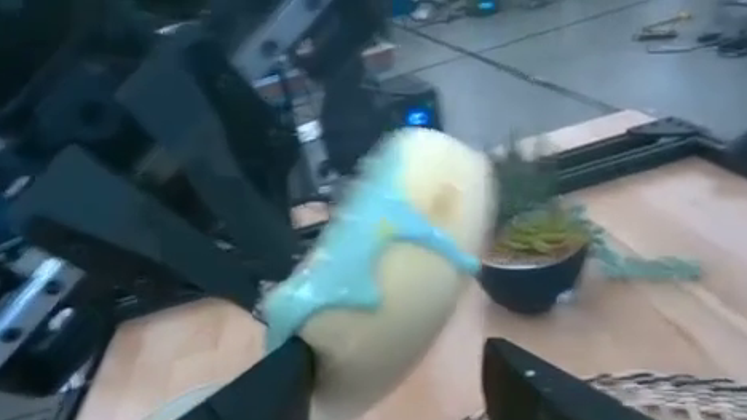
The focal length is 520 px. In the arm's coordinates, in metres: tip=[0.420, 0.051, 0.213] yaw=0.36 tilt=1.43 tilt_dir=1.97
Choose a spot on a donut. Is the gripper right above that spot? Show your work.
Donut: pixel (379, 259)
Going straight down, the gripper lands at: (398, 372)
Offset right in the picture ≈ 0.002 m
Offset up in the picture ≈ 0.003 m
Picture right, in the arm's axes = (cos(yaw), sin(yaw)) = (cos(0.36), sin(0.36)) = (0.936, 0.352)
Picture up, in the arm's axes = (-sin(yaw), cos(yaw)) = (-0.352, 0.936)
Move = offset right × picture right + offset up × picture up = 0.002 × (0.936, 0.352) + 0.003 × (-0.352, 0.936) = (0.001, 0.004) m
New position = tip + move = (0.420, 0.051) + (0.001, 0.004) = (0.421, 0.055) m
Distance to move = √(0.001² + 0.004²) = 0.004 m
Lined up (within 0.02 m)? 0.004 < 0.02, so yes
